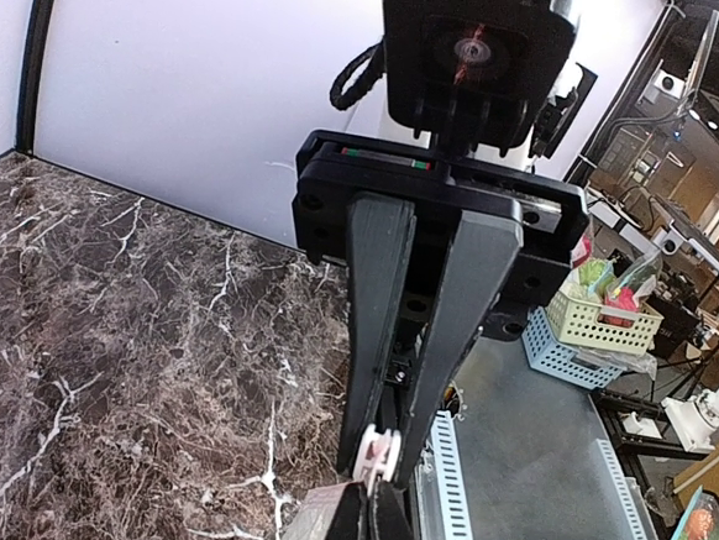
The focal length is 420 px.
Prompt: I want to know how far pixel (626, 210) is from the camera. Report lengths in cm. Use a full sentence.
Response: The z-distance from the camera to pixel (626, 210) is 71.0 cm.

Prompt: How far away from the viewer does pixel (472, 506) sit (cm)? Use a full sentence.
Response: As far as I can tell, pixel (472, 506) is 44.4 cm from the camera.

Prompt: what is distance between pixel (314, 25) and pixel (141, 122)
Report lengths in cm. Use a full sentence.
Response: The real-world distance between pixel (314, 25) and pixel (141, 122) is approximately 34.3 cm.

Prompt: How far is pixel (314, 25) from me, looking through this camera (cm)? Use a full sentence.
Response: The distance between the camera and pixel (314, 25) comes out to 57.3 cm.

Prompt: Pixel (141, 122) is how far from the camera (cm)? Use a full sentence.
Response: Measured from the camera, pixel (141, 122) is 64.7 cm away.

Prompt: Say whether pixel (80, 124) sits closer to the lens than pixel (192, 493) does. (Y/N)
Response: N.

